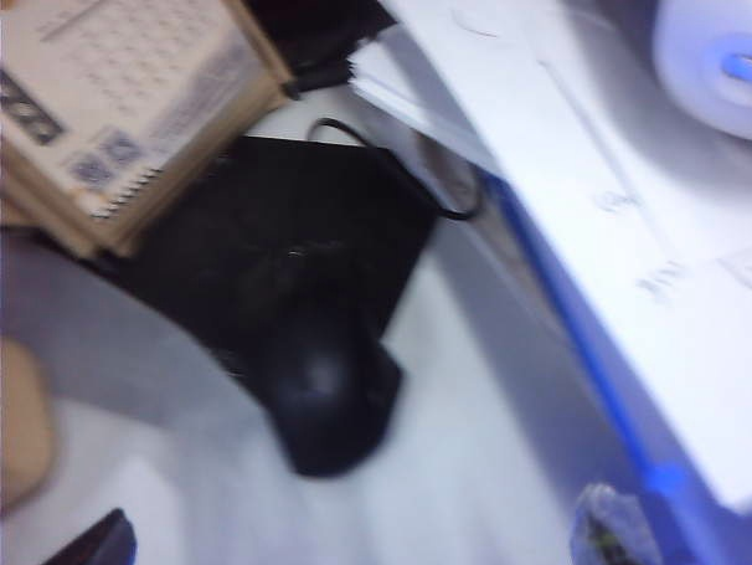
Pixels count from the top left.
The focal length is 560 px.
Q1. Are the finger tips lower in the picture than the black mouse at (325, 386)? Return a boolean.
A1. true

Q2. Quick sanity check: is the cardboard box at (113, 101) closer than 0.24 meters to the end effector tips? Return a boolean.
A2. false

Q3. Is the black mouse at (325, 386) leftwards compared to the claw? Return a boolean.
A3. true

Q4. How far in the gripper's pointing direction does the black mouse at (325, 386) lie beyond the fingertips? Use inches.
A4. 4 inches

